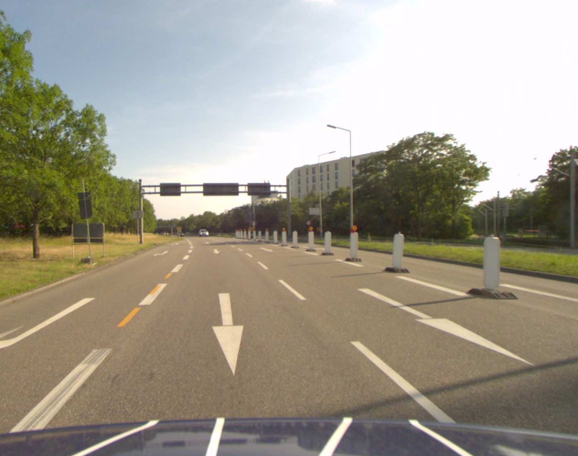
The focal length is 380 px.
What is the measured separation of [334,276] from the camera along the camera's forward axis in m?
12.4

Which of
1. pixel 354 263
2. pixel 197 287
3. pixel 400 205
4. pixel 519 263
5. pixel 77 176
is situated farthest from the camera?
pixel 400 205

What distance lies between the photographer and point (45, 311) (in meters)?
7.48

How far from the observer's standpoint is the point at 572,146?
52471 mm

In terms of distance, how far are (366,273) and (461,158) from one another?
35.5m

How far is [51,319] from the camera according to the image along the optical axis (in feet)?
22.1

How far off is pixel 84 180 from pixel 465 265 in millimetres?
18976

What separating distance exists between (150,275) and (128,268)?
3119mm

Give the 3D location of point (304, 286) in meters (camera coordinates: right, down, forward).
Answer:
(0.30, 1.61, 10.50)

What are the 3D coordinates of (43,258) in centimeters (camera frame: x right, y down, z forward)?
(-1428, 179, 1960)

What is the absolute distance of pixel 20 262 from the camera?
54.2ft

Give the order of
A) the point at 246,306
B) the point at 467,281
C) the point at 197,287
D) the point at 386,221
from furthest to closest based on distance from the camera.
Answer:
the point at 386,221, the point at 467,281, the point at 197,287, the point at 246,306

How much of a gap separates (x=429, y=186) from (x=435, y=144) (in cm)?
548

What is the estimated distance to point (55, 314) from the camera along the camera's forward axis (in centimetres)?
713

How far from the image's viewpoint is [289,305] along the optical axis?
7979mm

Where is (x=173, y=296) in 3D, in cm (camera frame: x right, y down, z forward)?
(-293, 172, 899)

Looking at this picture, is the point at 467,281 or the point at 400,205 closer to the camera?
the point at 467,281

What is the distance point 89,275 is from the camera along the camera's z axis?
13541mm

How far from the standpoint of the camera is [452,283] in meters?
10.9

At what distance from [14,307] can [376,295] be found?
27.7 ft

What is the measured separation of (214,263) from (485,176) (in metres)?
41.5

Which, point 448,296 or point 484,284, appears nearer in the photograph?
point 484,284

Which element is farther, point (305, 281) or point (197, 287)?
point (305, 281)
